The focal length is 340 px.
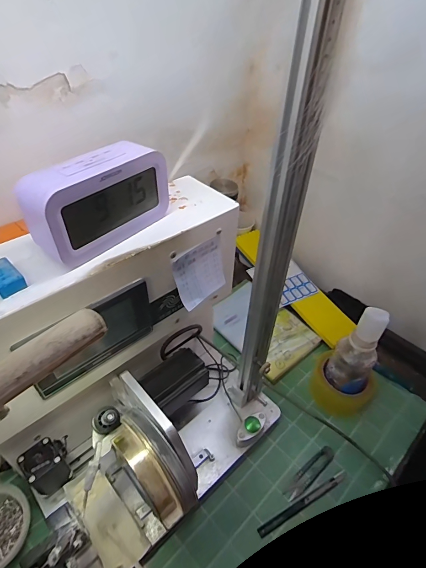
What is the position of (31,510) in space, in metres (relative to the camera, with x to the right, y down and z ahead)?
(-0.236, 0.295, 0.445)

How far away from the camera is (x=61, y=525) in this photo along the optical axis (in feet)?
1.151

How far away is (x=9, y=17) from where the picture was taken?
1.284ft

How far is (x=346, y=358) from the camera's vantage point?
0.525 metres

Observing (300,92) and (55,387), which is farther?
(55,387)

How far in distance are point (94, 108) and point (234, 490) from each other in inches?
23.35

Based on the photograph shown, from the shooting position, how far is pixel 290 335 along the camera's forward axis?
66.6 cm

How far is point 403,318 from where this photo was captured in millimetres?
691

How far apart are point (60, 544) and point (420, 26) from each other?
2.590 ft

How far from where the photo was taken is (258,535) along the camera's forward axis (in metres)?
0.456

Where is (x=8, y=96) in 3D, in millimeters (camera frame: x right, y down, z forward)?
(-254, -234, 426)

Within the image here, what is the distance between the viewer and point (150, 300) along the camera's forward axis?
0.380 metres

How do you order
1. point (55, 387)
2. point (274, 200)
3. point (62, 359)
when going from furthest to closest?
point (55, 387) > point (274, 200) > point (62, 359)

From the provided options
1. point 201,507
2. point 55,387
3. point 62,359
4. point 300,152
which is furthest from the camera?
point 201,507

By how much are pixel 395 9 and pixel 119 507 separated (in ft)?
2.570

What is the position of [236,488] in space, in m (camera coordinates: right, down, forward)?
(0.034, 0.298, 0.499)

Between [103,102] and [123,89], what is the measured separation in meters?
0.035

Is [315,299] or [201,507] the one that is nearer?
[201,507]

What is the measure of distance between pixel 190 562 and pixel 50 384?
296 millimetres

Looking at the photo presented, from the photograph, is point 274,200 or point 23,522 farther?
point 23,522

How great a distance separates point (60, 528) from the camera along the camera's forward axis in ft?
1.140

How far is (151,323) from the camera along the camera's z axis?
400mm

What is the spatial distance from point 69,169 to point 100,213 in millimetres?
45
